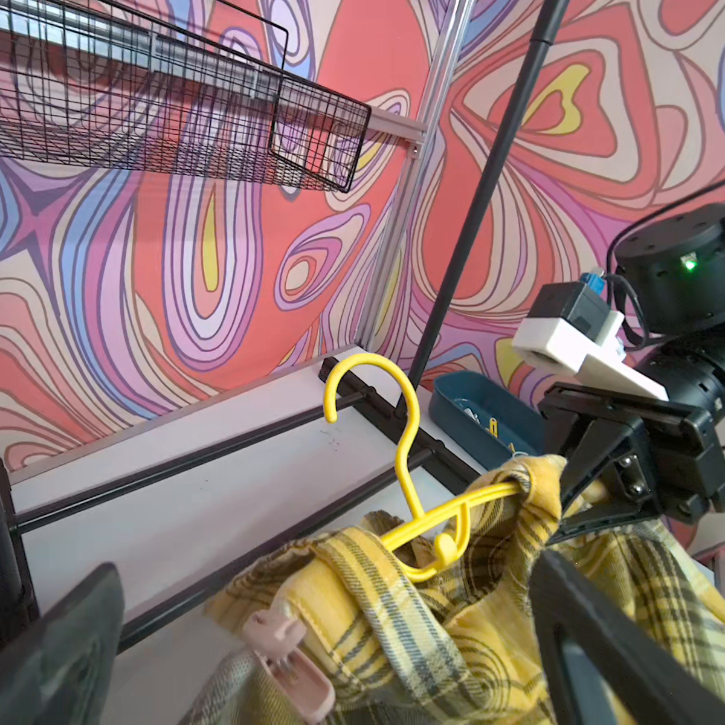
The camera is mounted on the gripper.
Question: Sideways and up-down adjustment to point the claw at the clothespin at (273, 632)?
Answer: left: 0.5 inches and down: 2.8 inches

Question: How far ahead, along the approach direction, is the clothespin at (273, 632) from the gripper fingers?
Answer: about 1.2 inches

